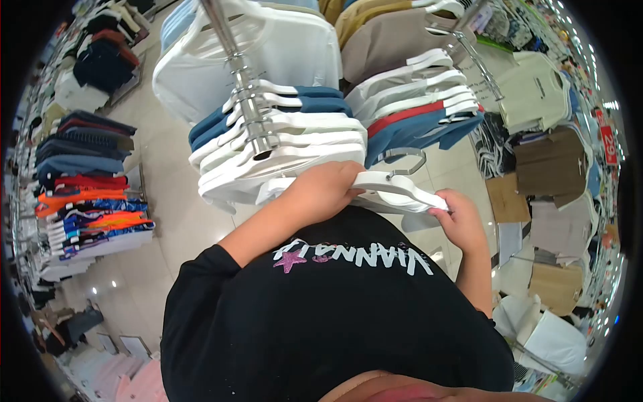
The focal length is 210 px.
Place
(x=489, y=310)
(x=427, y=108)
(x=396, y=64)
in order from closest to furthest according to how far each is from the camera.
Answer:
(x=489, y=310)
(x=427, y=108)
(x=396, y=64)

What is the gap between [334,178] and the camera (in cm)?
30.5

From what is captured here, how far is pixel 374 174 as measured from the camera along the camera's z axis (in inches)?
10.89

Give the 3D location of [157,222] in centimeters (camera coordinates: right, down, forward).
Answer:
(-153.8, 15.0, 152.4)

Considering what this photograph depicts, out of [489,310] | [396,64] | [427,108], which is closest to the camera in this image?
[489,310]

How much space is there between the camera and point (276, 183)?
0.428m

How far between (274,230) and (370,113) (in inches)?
18.31

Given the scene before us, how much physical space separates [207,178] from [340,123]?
35.3 centimetres

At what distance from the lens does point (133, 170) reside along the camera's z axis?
4.771ft

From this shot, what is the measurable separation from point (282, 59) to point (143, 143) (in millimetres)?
2091

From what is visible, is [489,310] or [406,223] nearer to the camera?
[489,310]

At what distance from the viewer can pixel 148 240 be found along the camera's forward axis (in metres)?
1.202

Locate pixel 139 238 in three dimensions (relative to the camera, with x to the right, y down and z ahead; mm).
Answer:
(-1348, 236, 1104)

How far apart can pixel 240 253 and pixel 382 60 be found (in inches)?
25.33

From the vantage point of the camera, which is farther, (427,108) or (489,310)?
(427,108)

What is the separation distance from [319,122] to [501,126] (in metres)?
2.126

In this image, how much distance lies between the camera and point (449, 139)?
75.6 cm

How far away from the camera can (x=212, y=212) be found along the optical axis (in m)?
1.519

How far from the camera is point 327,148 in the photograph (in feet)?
1.488

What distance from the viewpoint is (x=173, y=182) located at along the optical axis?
1.527 meters

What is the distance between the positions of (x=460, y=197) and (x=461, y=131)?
0.576 metres

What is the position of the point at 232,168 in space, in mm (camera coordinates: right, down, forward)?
(-190, -84, 422)
